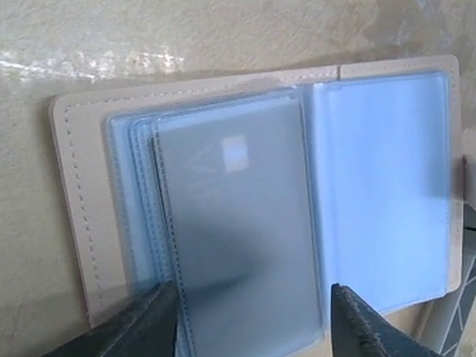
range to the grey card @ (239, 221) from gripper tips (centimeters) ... 2.4
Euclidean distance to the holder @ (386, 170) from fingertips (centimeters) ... 7.8
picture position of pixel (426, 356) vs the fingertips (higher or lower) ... lower
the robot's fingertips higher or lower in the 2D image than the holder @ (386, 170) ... lower
